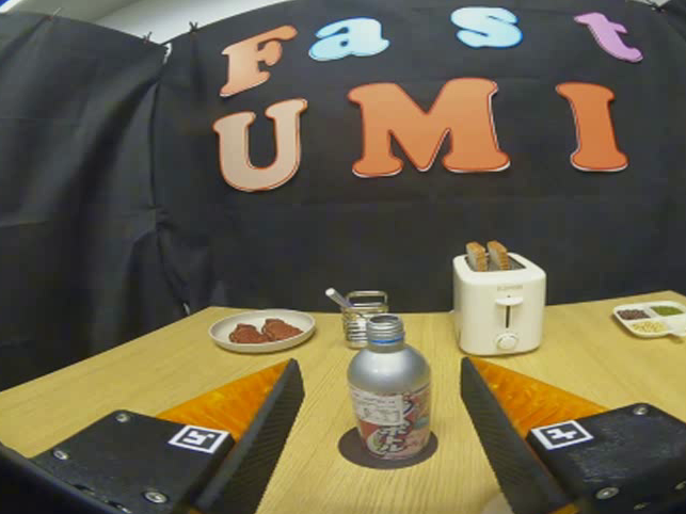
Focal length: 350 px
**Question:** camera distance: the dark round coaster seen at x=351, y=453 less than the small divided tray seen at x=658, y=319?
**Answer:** Yes

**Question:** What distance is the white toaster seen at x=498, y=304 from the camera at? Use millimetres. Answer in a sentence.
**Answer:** From where the picture was taken, the white toaster seen at x=498, y=304 is about 431 mm away.

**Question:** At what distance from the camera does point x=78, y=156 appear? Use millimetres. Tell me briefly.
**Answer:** The distance from the camera to point x=78, y=156 is 852 mm.

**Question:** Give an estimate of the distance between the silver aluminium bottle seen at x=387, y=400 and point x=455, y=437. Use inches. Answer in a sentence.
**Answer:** In the real scene, the silver aluminium bottle seen at x=387, y=400 and point x=455, y=437 are separated by 5.1 in, point to point.

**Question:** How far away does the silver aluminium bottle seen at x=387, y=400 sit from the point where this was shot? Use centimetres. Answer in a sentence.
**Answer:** The silver aluminium bottle seen at x=387, y=400 lies at roughly 24.2 cm from the camera.

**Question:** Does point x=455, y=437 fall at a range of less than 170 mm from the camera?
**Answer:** No

